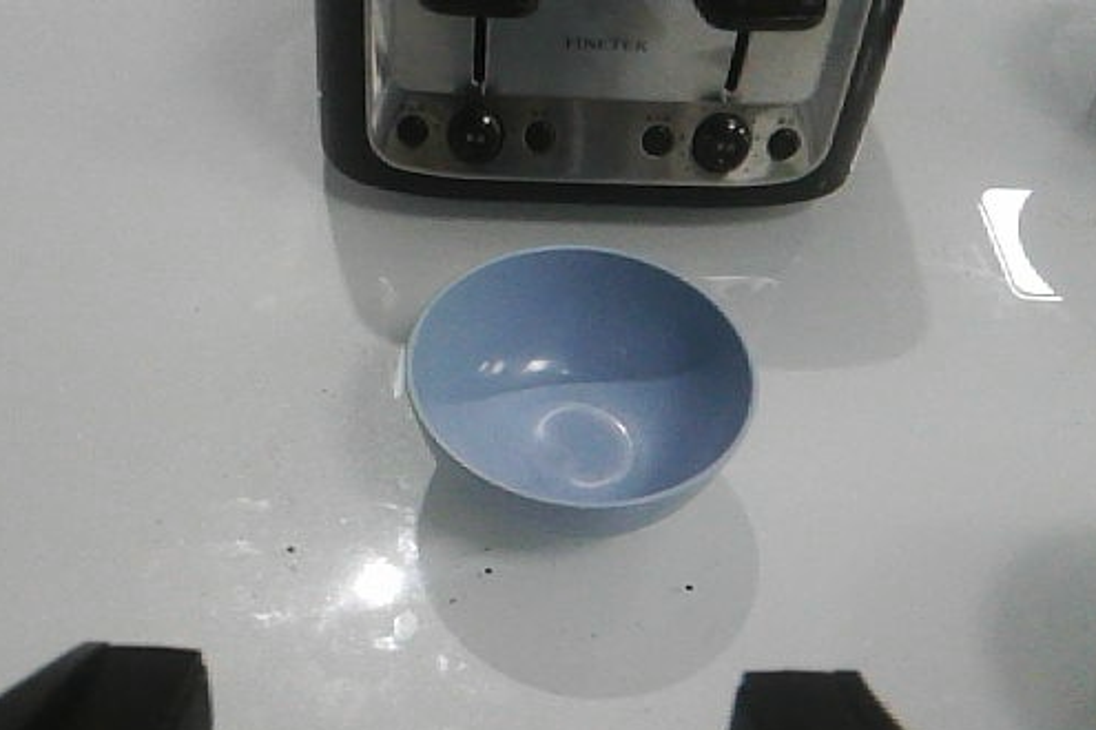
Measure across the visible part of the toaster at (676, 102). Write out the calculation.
Real size ~ 25.5 cm
Edges: (322, 102), (871, 102)
Apparent size = 871 - 322 = 549 px
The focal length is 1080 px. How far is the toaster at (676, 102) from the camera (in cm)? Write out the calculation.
Depth = focal length * real size / apparent size = 1080 * 25.5 / 549 = 50.2 cm
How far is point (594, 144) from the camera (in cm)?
51.8
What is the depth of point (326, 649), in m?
0.406
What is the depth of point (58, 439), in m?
0.461
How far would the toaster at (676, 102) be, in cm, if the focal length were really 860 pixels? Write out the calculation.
Depth = focal length * real size / apparent size = 860 * 25.5 / 549 = 39.9 cm
